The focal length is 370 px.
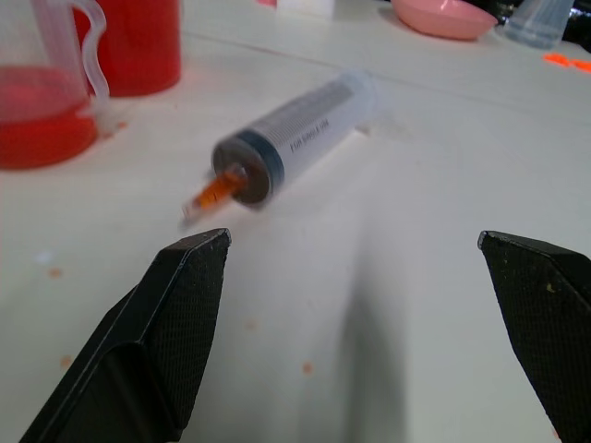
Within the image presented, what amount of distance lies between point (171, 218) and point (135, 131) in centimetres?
9.0

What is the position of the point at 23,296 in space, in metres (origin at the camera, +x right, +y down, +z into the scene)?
(-0.102, 0.029, 0.138)

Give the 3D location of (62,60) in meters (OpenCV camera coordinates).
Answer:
(-0.115, -0.083, 0.182)

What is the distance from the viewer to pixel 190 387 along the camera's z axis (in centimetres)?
7.2

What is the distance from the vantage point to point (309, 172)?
23.7 cm

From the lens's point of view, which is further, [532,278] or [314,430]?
[314,430]

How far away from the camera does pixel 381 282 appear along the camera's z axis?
6.95 inches

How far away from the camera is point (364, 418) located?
0.128 m

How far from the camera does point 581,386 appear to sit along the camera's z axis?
64mm

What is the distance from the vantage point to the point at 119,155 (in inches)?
8.56

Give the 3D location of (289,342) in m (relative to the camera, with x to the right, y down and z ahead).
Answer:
(0.001, 0.048, 0.144)

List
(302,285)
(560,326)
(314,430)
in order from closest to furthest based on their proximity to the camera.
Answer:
(560,326) → (314,430) → (302,285)

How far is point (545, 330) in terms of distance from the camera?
0.241 ft

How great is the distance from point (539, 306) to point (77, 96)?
22.5 centimetres

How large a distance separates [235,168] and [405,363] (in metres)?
0.120

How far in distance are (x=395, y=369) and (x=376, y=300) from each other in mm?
33

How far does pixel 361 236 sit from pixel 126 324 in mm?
155

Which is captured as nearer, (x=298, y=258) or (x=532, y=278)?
(x=532, y=278)

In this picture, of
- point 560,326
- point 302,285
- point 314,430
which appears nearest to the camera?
point 560,326

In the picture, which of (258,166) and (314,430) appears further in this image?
(258,166)

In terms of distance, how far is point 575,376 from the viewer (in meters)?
0.065

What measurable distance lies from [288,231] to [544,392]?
0.441ft

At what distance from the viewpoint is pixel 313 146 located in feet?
0.705
